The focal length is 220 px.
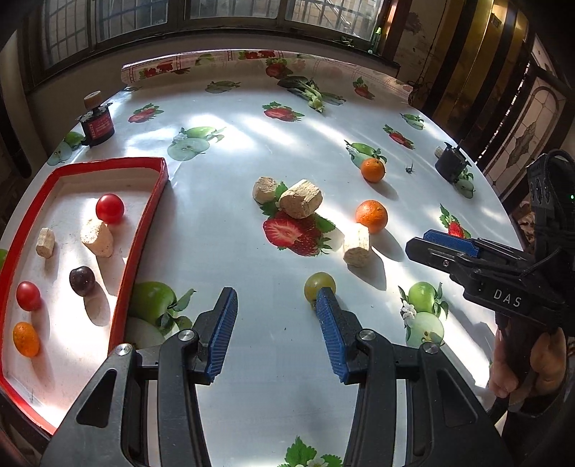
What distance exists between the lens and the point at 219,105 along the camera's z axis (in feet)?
1.191

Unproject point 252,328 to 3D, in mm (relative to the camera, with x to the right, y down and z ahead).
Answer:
(-19, 72, 162)

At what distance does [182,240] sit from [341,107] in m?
0.455

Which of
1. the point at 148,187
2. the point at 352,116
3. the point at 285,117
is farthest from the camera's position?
the point at 352,116

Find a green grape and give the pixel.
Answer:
(319, 283)

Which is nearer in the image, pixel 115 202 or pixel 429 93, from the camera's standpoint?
pixel 115 202

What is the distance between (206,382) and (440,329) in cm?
23.7

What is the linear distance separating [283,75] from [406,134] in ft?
1.169

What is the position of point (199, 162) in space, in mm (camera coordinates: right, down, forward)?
(-98, -93, 260)

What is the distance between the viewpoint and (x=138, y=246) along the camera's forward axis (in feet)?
0.532

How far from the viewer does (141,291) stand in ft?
0.529

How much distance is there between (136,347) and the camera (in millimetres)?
135

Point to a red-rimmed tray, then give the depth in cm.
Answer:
(158, 186), 19.6 cm

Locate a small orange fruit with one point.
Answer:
(25, 338)

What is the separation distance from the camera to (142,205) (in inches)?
8.24

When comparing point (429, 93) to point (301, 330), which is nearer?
point (301, 330)

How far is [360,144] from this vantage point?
344 mm

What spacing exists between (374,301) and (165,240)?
20.6 cm

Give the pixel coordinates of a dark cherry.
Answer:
(82, 280)

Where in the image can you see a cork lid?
(93, 100)

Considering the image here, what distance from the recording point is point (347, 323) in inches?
3.43

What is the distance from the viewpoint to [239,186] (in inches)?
9.59
